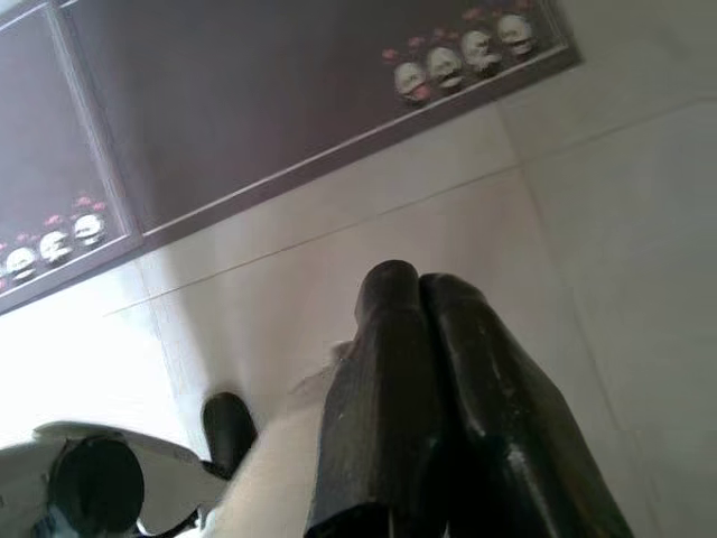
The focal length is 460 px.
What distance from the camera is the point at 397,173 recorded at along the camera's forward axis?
62.5 centimetres

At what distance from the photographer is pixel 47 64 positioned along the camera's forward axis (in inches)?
28.37

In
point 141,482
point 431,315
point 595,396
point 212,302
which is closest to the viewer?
point 431,315

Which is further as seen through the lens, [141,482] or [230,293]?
[230,293]

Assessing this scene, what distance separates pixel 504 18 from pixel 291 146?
339 mm

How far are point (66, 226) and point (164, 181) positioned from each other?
0.581ft

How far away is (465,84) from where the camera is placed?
0.616 m

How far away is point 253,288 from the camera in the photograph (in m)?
0.652

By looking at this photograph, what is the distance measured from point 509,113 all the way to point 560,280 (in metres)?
0.234

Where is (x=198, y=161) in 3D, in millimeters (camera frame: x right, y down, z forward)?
(-236, -143, 671)

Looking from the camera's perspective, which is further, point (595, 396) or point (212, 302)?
point (212, 302)

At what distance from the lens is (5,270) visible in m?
0.718

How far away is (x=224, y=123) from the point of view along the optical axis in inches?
26.23

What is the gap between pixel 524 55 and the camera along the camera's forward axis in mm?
607

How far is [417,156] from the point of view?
0.622 meters

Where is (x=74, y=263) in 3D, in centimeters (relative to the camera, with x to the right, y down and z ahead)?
(-43.9, 0.9, 69.7)

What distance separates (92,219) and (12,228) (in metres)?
0.143

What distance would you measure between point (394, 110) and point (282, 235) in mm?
236

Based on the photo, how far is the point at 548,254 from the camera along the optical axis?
0.598 meters

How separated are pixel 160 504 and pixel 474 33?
660mm

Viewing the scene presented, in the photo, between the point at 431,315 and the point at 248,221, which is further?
the point at 248,221

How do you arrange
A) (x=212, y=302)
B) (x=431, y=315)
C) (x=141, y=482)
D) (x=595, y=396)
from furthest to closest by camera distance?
(x=212, y=302) > (x=595, y=396) > (x=141, y=482) > (x=431, y=315)

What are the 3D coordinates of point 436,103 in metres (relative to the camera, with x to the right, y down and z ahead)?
(0.108, -0.213, 0.621)
